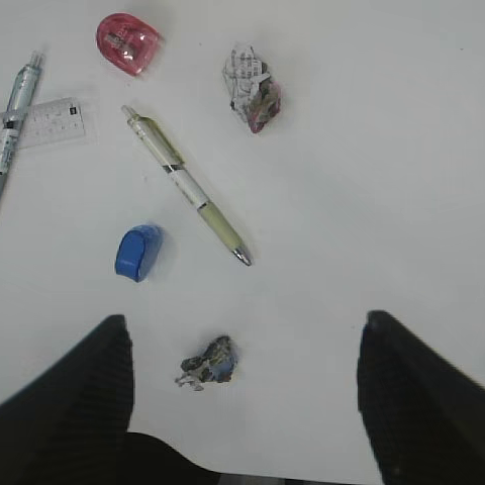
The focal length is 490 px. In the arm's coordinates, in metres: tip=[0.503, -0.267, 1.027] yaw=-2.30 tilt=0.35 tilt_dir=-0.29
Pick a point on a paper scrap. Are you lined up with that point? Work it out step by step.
Paper scrap: pixel (208, 364)
Going straight down, the gripper lands at: (287, 222)
Offset right in the image ≈ -0.051 m
Offset up in the image ≈ -0.096 m
Image right, in the arm's axes = (cos(yaw), sin(yaw)) = (cos(-2.30), sin(-2.30)) = (-0.666, -0.746)
Image up, in the arm's axes = (-sin(yaw), cos(yaw)) = (0.746, -0.666)
Move = offset right × image right + offset up × image up = -0.051 × (-0.666, -0.746) + (-0.096) × (0.746, -0.666) = (-0.038, 0.102) m
Goal = tip + move = (0.503, -0.267) + (-0.038, 0.102) = (0.465, -0.165) m
Length of the move = √((-0.038)² + 0.102²) = 0.109 m
Lined up (within 0.02 m)? 0.109 ≥ 0.02, so no
